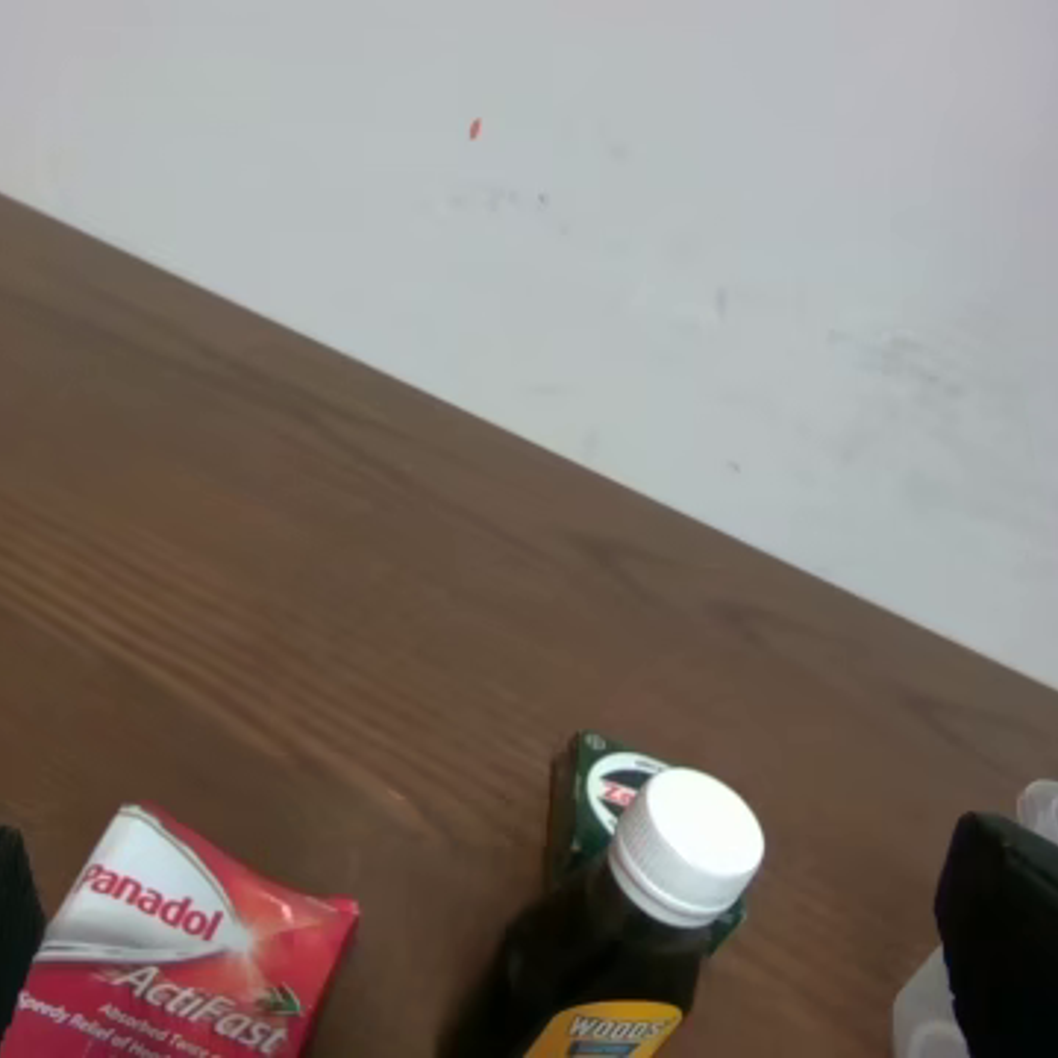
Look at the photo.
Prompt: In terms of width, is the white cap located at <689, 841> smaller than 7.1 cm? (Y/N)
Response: Y

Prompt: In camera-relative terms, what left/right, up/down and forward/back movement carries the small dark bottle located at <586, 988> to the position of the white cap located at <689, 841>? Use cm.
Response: right by 2.0 cm; up by 3.8 cm; back by 1.3 cm

